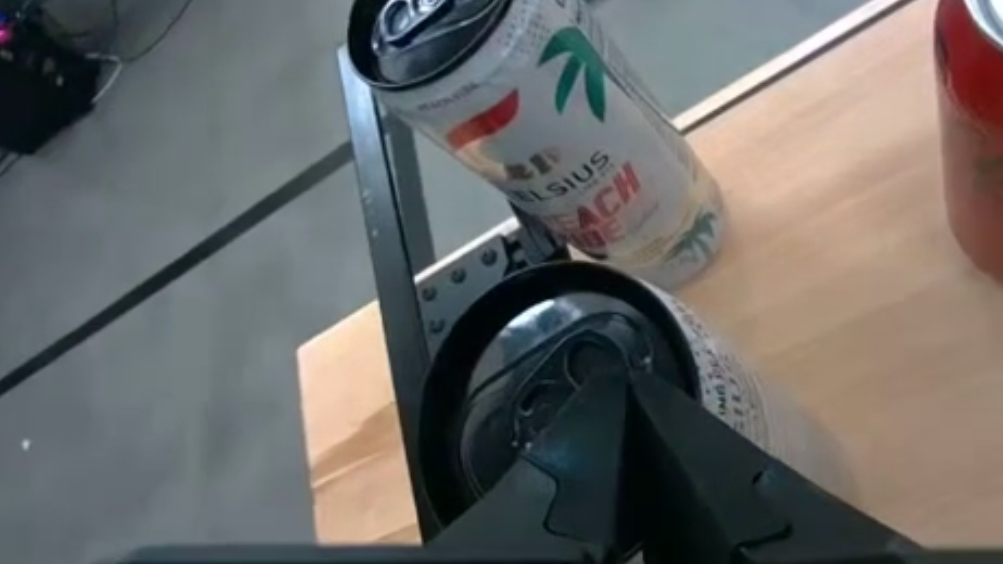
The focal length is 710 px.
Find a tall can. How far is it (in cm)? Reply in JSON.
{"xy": [485, 57], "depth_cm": 15.8}
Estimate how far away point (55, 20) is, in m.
3.03
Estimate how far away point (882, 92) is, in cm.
26.9
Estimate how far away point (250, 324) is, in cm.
184.8
